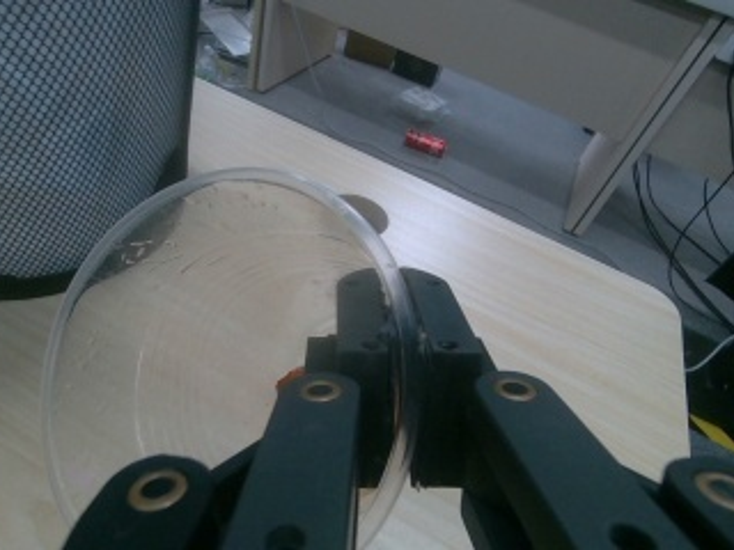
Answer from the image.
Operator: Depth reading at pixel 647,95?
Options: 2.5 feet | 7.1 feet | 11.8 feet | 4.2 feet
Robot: 4.2 feet
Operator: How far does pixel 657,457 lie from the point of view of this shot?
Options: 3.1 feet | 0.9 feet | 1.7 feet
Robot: 0.9 feet
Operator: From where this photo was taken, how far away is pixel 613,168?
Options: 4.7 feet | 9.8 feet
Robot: 4.7 feet
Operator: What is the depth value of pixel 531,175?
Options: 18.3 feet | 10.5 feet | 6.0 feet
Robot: 6.0 feet
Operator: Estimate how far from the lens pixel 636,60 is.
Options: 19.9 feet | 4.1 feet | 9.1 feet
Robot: 4.1 feet
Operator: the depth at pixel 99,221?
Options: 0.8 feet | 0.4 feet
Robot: 0.8 feet
